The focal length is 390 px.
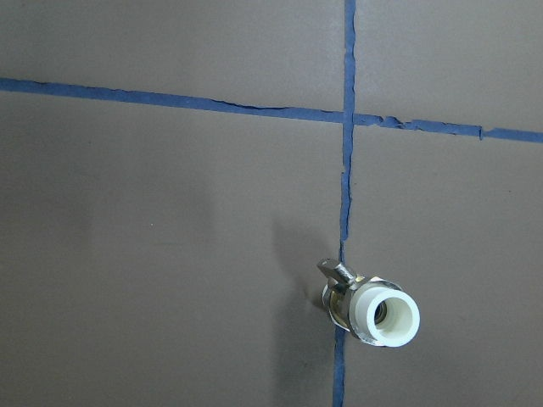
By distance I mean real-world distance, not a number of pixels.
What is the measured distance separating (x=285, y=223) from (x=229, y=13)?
0.182 meters

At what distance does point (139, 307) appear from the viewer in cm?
29.9

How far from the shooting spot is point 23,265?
0.289 meters

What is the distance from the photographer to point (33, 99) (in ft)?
0.985

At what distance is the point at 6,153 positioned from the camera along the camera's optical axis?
294mm

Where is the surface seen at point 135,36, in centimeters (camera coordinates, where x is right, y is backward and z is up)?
(-11.0, -31.7, 13.6)

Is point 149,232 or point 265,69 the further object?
point 265,69

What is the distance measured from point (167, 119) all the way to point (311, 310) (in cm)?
19.2

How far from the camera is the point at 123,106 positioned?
31.0 centimetres

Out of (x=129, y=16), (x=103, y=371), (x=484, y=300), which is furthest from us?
(x=484, y=300)

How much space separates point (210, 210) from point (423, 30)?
25.0 cm

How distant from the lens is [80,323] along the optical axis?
0.291 m

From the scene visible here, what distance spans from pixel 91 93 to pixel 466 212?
1.074 ft

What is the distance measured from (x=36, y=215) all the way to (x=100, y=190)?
0.049 m

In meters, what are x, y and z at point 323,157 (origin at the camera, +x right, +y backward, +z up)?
(0.043, -0.331, 0.041)

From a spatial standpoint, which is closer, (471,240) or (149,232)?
(149,232)

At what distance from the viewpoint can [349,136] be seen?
1.103 ft

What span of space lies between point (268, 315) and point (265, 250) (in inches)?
2.00

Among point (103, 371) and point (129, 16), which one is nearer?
point (103, 371)

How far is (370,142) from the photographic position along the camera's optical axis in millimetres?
339

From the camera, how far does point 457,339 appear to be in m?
0.335

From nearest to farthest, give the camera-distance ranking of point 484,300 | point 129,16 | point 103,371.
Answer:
1. point 103,371
2. point 129,16
3. point 484,300

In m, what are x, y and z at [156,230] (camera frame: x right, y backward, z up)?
(-0.089, -0.306, -0.019)
